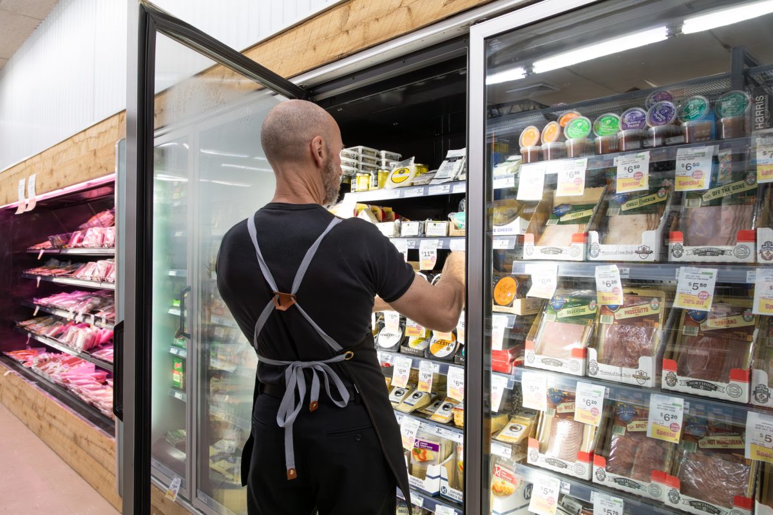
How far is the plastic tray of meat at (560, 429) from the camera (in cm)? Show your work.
Edges: (574, 391), (553, 471)
Actual size ≈ 30.8 cm
Size in pixels = sqrt((574 - 553)^2 + (471 - 391)^2) = 83 px
Focal length ≈ 480 px
Depth = focal length * actual size / size in pixels = 480 * 30.8 / 83 = 178.1 cm
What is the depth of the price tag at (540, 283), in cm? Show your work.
Edges: (542, 263), (542, 298)
Actual size ≈ 12.9 cm
Size in pixels = 298 - 263 = 35 px
Depth = focal length * actual size / size in pixels = 480 * 12.9 / 35 = 176.9 cm
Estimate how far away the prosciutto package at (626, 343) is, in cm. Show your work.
Edges: (628, 287), (628, 384)
Actual size ≈ 33.9 cm
Size in pixels = 384 - 287 = 97 px
Depth = focal length * actual size / size in pixels = 480 * 33.9 / 97 = 167.8 cm
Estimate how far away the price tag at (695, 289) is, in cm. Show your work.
Edges: (697, 267), (691, 310)
Actual size ≈ 13.1 cm
Size in pixels = sqrt((697 - 691)^2 + (310 - 267)^2) = 43 px
Depth = focal length * actual size / size in pixels = 480 * 13.1 / 43 = 146.2 cm
